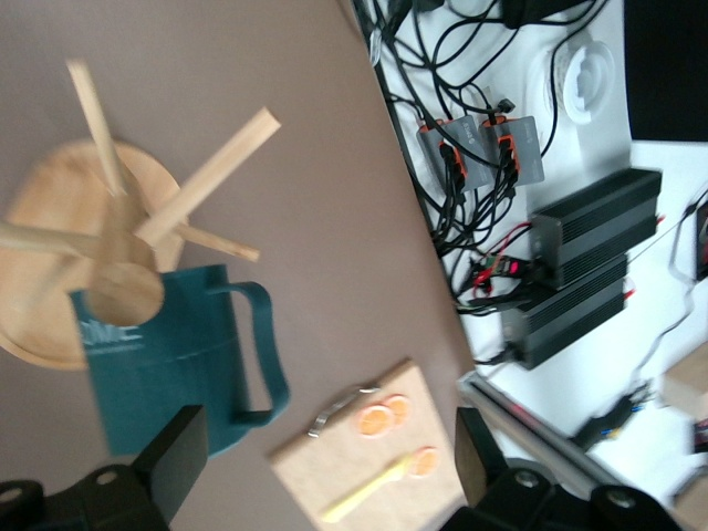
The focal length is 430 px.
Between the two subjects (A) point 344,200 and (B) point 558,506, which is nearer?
(B) point 558,506

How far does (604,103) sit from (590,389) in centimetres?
59.5

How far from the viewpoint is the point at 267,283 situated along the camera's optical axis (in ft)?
1.597

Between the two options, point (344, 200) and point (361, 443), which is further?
point (361, 443)

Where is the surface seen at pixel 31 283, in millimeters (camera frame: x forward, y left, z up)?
(373, 286, -12)

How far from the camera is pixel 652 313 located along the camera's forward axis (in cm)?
94.9

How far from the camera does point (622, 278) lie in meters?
0.734

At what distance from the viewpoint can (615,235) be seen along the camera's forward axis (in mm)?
686

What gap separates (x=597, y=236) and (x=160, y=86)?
2.068 ft

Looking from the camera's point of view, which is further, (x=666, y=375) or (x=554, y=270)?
(x=666, y=375)

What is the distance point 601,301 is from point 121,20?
76.2 cm

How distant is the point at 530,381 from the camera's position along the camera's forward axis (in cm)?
80.7

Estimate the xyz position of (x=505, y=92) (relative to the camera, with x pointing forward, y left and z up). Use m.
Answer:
(0.565, -0.196, 0.236)

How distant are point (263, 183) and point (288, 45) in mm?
136

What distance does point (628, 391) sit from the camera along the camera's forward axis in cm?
100.9

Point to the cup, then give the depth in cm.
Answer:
[155, 371], 20.0 cm

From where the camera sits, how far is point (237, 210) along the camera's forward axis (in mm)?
447

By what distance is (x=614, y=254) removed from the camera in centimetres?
70.2
